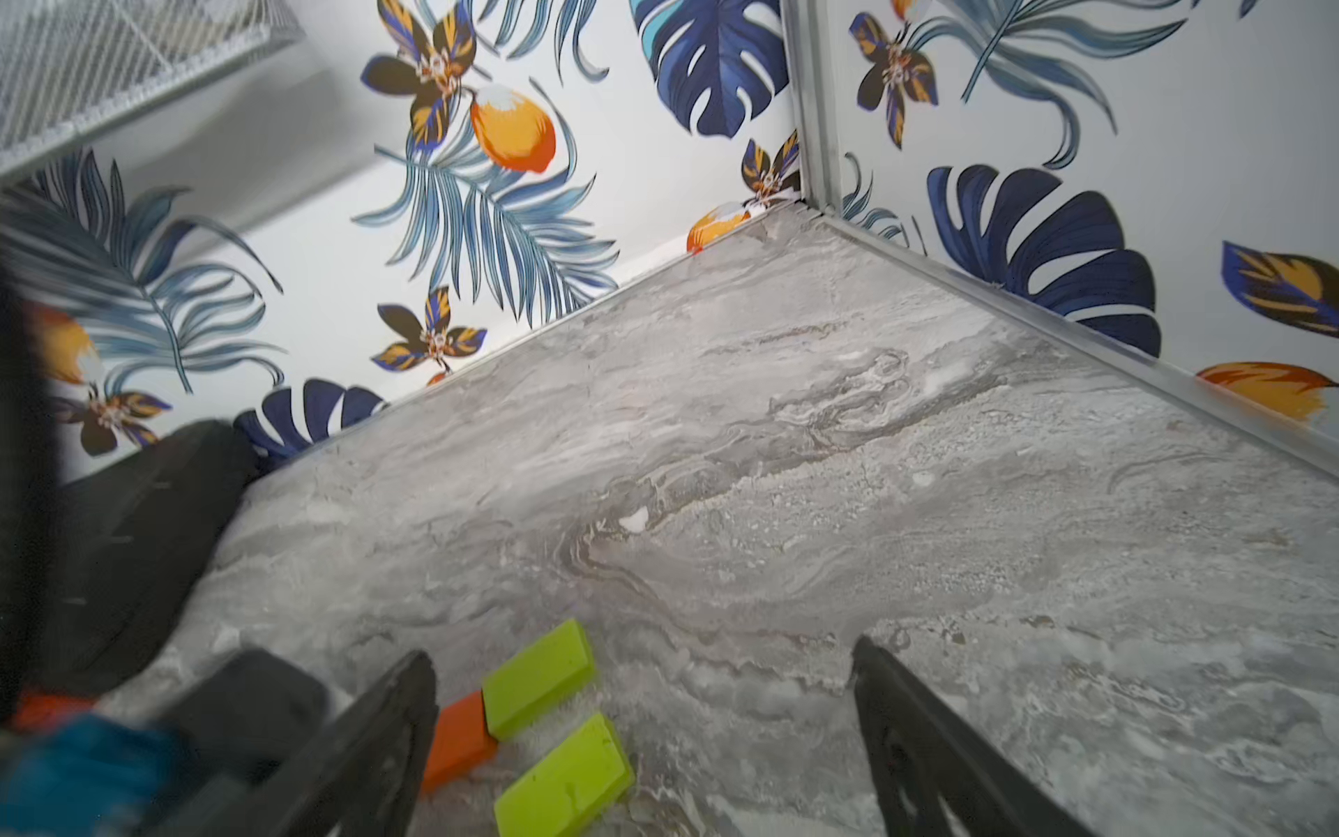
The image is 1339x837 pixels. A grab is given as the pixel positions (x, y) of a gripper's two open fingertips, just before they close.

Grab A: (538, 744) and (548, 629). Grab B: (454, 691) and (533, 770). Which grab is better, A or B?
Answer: A

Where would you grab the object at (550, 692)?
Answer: [[496, 663], [560, 736]]

